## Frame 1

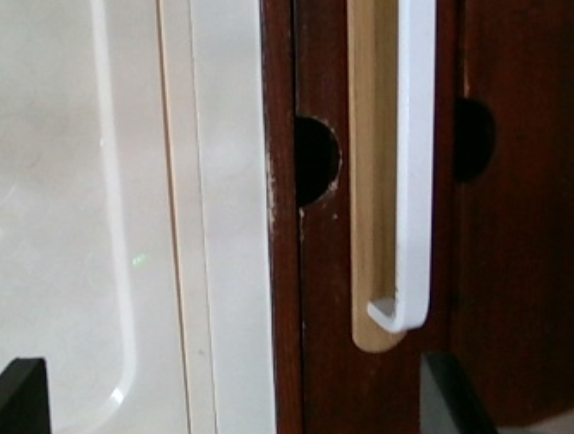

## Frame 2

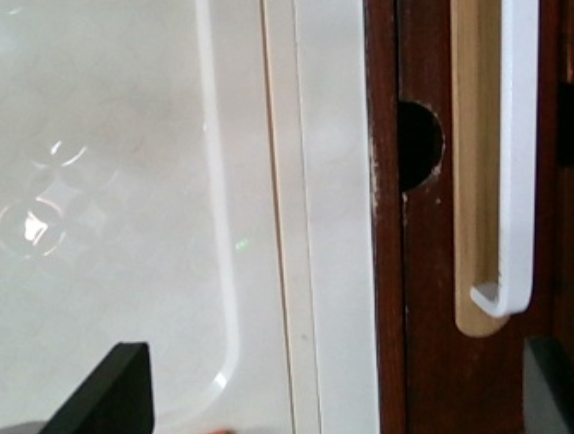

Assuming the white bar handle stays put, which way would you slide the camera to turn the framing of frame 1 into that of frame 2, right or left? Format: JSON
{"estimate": "left"}

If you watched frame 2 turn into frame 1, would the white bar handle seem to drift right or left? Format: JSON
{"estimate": "left"}

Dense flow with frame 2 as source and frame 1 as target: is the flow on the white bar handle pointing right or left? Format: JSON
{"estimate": "left"}

